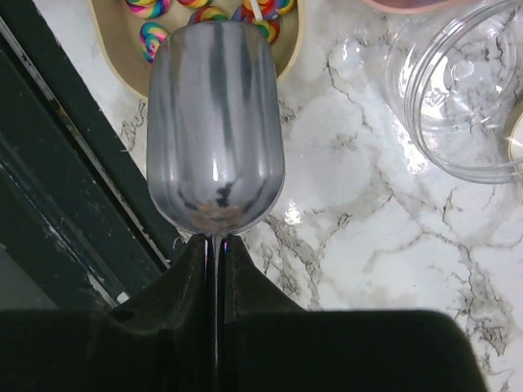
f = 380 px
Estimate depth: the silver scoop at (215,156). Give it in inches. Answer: 4.8 in
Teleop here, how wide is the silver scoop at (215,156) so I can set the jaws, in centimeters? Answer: 4.6 cm
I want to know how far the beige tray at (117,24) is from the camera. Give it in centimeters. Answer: 20.1 cm
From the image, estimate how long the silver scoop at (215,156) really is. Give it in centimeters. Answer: 7.2 cm
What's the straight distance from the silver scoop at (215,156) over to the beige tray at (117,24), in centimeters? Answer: 12.4 cm
